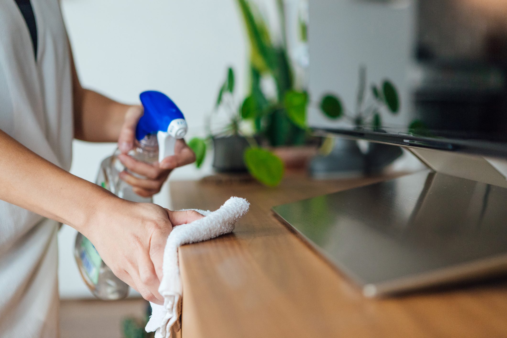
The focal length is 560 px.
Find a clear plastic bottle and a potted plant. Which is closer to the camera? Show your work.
Clear plastic bottle: pixel (147, 151), depth ≈ 75.6 cm
Potted plant: pixel (237, 140), depth ≈ 104.2 cm
Compare the depths: 75.6 < 104.2
Closer: clear plastic bottle
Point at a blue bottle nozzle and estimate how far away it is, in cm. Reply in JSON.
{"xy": [161, 121], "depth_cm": 62.1}
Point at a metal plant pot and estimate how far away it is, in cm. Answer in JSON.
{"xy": [229, 154], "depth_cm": 103.6}
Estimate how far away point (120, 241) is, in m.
0.524
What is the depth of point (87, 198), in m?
0.553
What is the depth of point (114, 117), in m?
0.830
